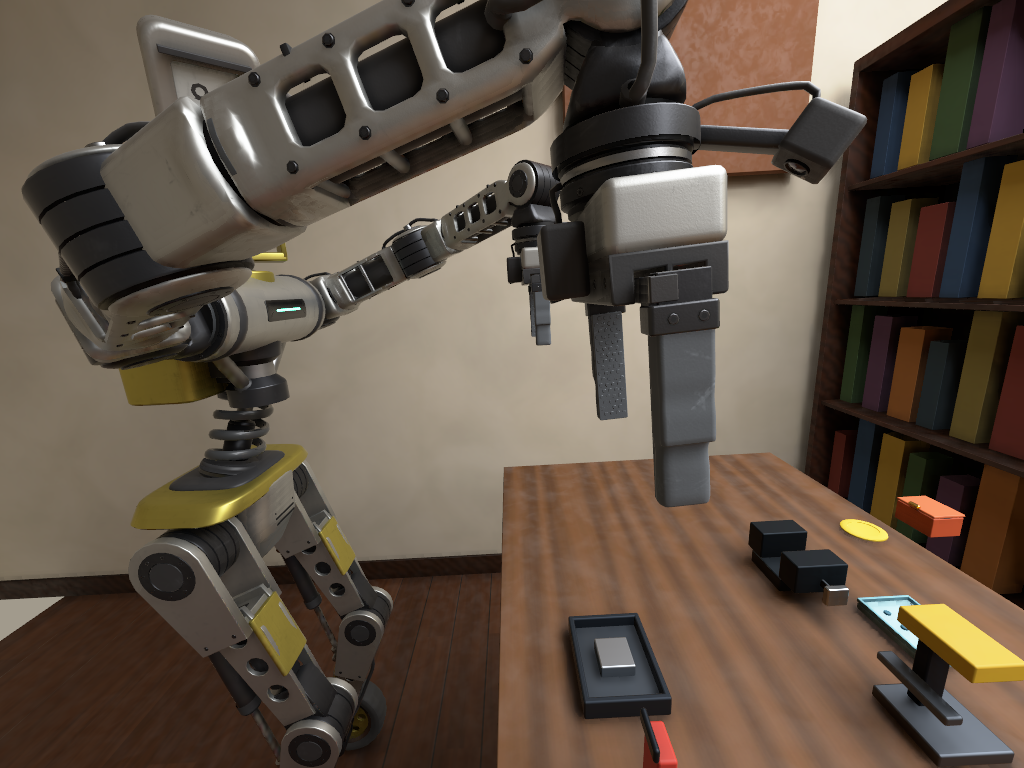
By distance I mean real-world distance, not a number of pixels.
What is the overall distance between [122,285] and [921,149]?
1.760m

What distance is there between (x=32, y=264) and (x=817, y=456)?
302.1 centimetres

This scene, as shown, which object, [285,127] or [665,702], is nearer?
[285,127]

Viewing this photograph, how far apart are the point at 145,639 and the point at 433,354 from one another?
152.8 cm

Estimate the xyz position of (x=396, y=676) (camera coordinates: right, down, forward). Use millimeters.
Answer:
(-377, 956, 1307)

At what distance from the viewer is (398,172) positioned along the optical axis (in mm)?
227

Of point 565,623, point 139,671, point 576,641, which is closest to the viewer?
point 576,641

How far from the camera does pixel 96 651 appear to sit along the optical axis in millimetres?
1470

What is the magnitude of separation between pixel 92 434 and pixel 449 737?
1.773m

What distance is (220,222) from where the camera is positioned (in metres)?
0.197

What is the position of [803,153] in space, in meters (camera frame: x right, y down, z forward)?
(0.125, -0.099, 0.172)

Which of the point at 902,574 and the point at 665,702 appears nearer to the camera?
the point at 665,702

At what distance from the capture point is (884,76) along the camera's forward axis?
1259 millimetres

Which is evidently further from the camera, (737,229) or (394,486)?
(394,486)

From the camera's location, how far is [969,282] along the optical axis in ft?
3.444

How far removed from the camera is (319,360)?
5.081 ft

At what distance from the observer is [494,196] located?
606 millimetres

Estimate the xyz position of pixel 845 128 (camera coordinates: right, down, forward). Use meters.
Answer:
(0.138, -0.106, 0.165)

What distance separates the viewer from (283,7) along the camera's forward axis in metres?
1.286

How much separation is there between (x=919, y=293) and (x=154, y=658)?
9.063 feet

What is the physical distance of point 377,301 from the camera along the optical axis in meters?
1.500

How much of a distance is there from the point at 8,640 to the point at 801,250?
335.3 cm

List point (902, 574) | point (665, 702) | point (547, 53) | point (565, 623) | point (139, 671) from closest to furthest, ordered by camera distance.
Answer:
point (547, 53), point (665, 702), point (565, 623), point (902, 574), point (139, 671)
